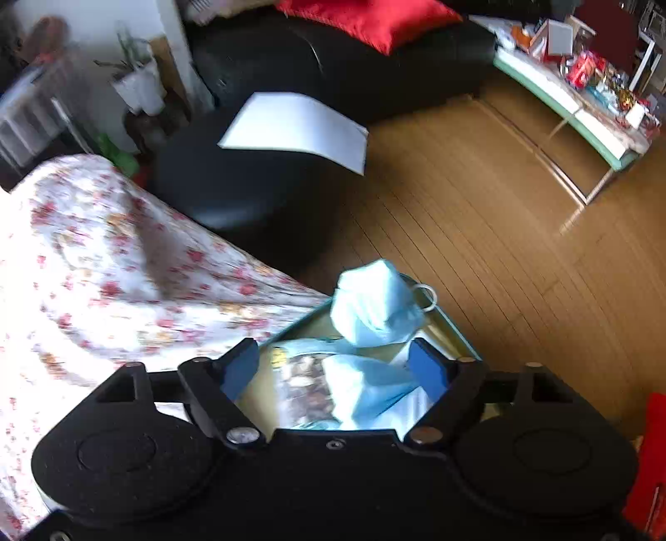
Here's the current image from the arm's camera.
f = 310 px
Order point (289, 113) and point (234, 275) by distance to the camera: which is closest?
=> point (234, 275)
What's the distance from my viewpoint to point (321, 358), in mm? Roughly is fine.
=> 233
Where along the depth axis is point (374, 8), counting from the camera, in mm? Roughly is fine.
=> 588
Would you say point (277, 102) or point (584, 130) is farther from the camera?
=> point (584, 130)
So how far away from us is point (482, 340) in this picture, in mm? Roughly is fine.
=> 622
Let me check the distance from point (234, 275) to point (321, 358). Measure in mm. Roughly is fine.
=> 202
